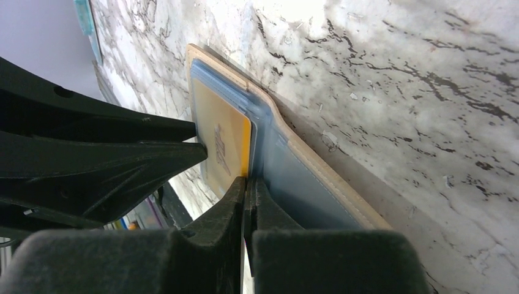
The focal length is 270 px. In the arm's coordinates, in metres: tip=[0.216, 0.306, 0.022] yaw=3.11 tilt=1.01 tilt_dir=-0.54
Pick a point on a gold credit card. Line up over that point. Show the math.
Gold credit card: at (224, 127)
Where the gripper would land: (263, 175)
Offset right in the image ≈ -0.021 m
Offset up in the image ≈ 0.026 m
Image right, in the arm's axes = (cos(yaw), sin(yaw)) = (cos(3.11), sin(3.11)) = (-1.000, 0.032)
Image up, in the arm's axes = (-sin(yaw), cos(yaw)) = (-0.032, -1.000)
Move = offset right × image right + offset up × image up = -0.021 × (-1.000, 0.032) + 0.026 × (-0.032, -1.000) = (0.020, -0.027) m
Target = tip + move = (0.216, 0.306) + (0.020, -0.027) = (0.236, 0.279) m
Distance to move = √(0.020² + (-0.027)²) = 0.034 m
Lined up to begin with (within 0.02 m)? 0.034 ≥ 0.02, so no
